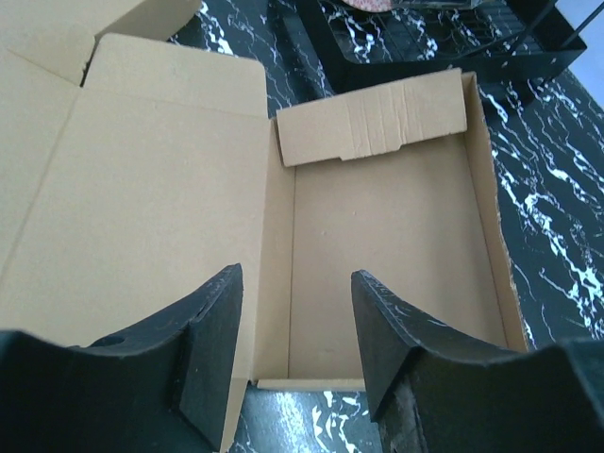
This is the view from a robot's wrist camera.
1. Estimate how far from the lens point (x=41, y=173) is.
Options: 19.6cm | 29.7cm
29.7cm
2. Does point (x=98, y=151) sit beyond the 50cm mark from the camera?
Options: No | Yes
No
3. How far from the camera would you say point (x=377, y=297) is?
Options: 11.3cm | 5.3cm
11.3cm
